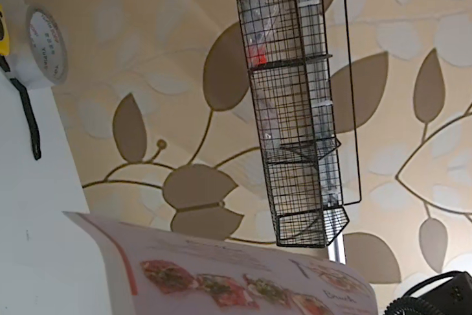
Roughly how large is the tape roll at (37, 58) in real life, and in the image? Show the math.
Actual size ~ 10.1 cm
Edges: (28, 88), (55, 20)
Size in pixels = sqrt((55 - 28)**2 + (88 - 20)**2) = 73 px
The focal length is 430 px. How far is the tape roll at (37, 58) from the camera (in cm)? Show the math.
Depth = focal length * actual size / size in pixels = 430 * 10.1 / 73 = 59.5 cm
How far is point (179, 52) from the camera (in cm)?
71.2
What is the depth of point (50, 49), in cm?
59.2
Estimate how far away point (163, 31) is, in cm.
70.1
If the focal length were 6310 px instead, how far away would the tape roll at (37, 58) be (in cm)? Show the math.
Depth = focal length * actual size / size in pixels = 6310 * 10.1 / 73 = 873.0 cm
